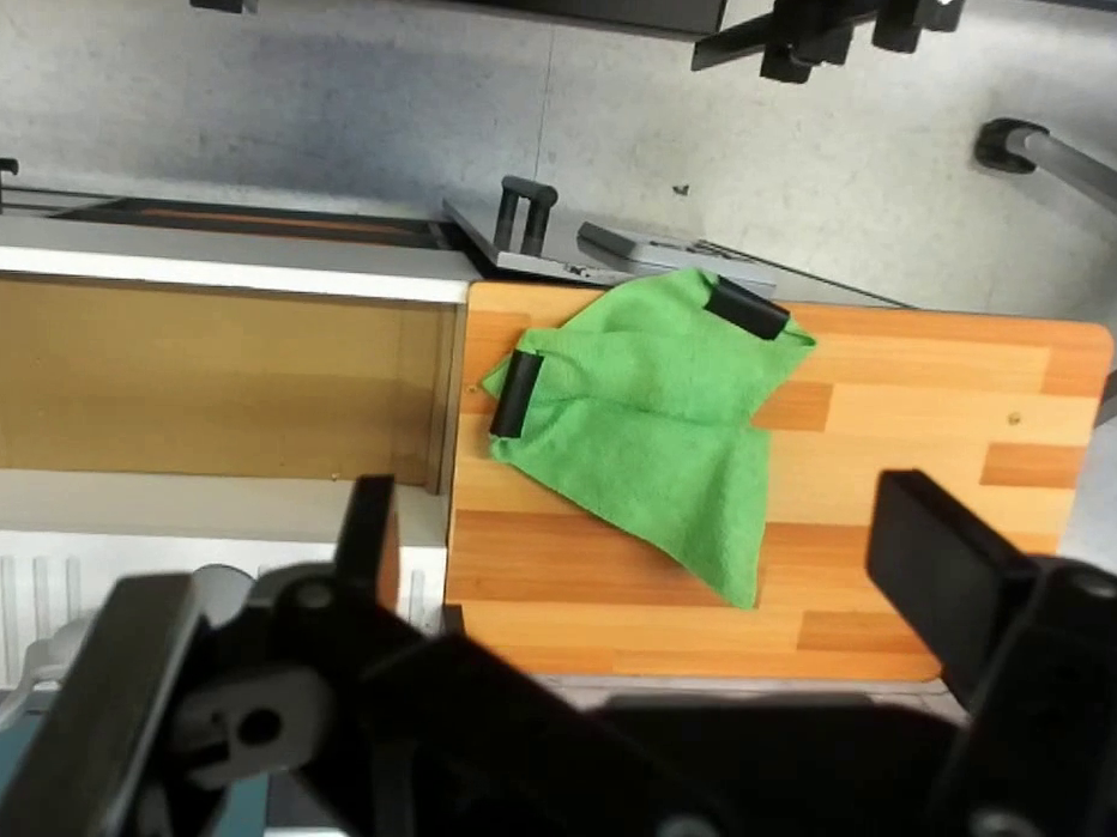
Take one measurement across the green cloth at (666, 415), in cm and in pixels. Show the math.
Real size ~ 15.6 cm
Edges: (602, 520), (745, 289)
Size in the image = sqrt((745 - 602)**2 + (520 - 289)**2) = 272 px
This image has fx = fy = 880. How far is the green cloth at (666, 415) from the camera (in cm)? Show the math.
Distance = focal length * real size / size in the image = 880 * 15.6 / 272 = 50.5 cm
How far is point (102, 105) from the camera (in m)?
0.985
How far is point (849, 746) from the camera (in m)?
0.091
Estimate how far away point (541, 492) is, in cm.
53.5
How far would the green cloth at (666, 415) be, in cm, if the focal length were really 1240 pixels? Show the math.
Distance = focal length * real size / size in the image = 1240 * 15.6 / 272 = 71.1 cm
